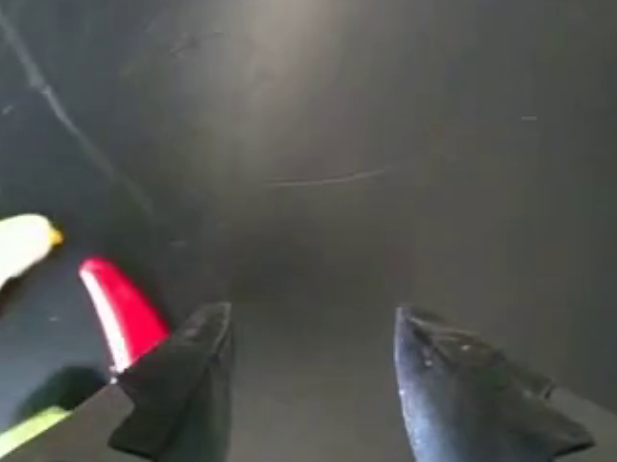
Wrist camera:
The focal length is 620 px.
- Could you estimate how far the surface at (0,205) is from the camera, in centimeters?
- 14.0 cm.
- What's the camera depth reading for the surface at (587,117), in centimeters?
- 17.0 cm.
- 30 cm — is the surface at (600,380) closer than that to the camera?
- Yes.
- Looking at this photo, would you say the surface at (358,323) is nearer to the camera than the surface at (423,415)?
- No.
- What's the 3D distance the surface at (423,415) to the surface at (587,117), in centimeters?
- 11.2 cm.
- Estimate the distance that separates the surface at (0,205) and the surface at (600,380). Give it in centimeters.
- 16.3 cm.
